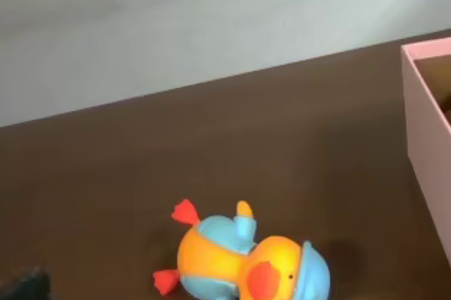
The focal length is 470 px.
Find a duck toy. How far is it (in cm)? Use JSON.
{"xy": [268, 276], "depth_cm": 26.0}
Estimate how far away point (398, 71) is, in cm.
54.2
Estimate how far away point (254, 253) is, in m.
0.275
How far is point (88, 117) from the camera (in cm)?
59.3
